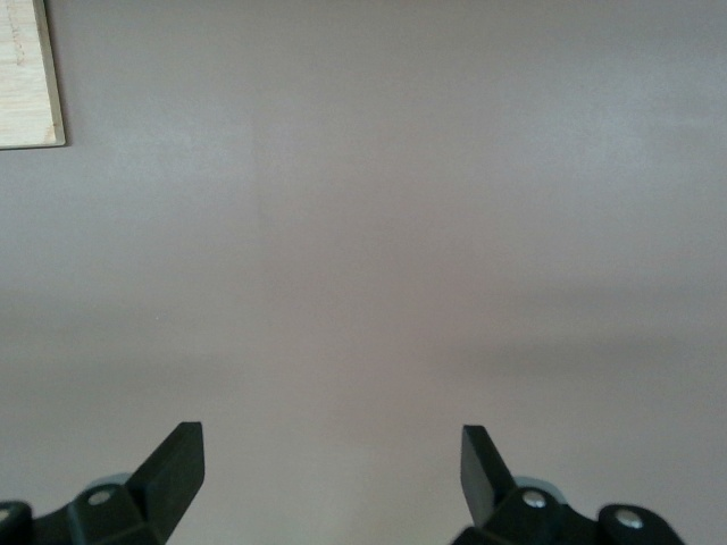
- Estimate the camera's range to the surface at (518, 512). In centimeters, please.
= 10.0
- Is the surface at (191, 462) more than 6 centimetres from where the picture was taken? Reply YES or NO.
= YES
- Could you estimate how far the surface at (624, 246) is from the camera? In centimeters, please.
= 53.3
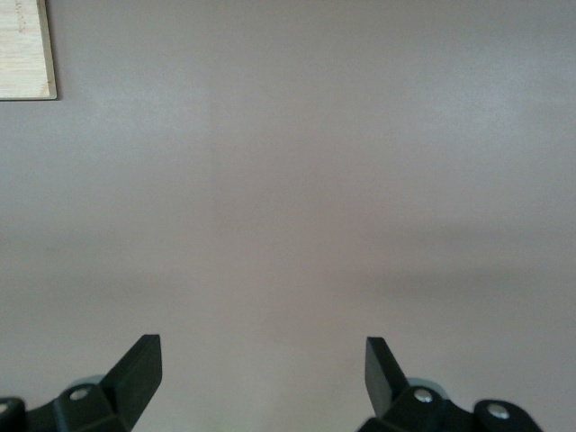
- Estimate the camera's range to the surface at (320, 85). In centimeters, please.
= 51.3
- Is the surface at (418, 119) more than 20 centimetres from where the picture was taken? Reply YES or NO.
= YES
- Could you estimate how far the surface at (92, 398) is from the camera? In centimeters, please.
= 10.8
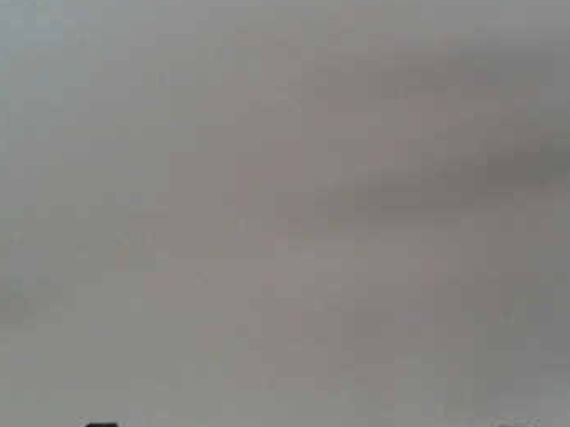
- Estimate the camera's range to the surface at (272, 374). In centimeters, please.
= 56.2
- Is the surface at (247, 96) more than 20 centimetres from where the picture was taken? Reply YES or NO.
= YES
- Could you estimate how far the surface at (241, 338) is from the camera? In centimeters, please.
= 54.8
